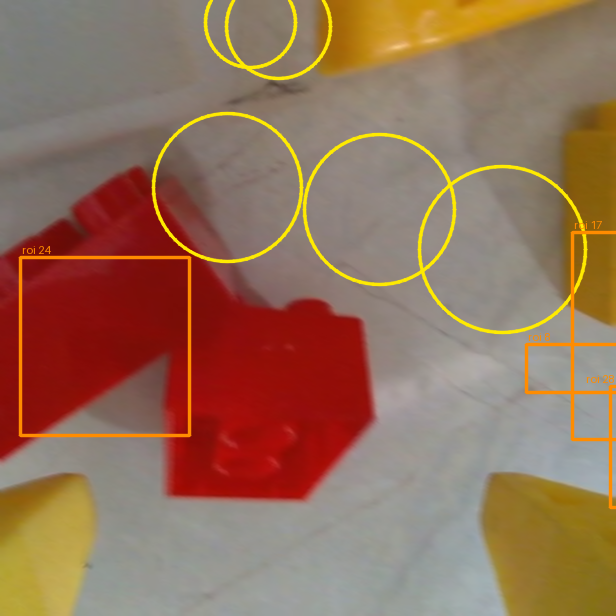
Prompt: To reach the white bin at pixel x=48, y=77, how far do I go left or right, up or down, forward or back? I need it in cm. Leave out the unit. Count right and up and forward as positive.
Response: [-2.6, 7.1, -0.9]

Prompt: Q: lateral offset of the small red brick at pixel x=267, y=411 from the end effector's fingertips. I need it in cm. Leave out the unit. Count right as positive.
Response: -0.3

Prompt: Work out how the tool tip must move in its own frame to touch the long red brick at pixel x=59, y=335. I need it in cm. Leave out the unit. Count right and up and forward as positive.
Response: [-3.2, 3.8, -0.6]

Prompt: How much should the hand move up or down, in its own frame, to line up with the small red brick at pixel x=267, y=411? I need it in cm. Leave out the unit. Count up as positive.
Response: 2.6

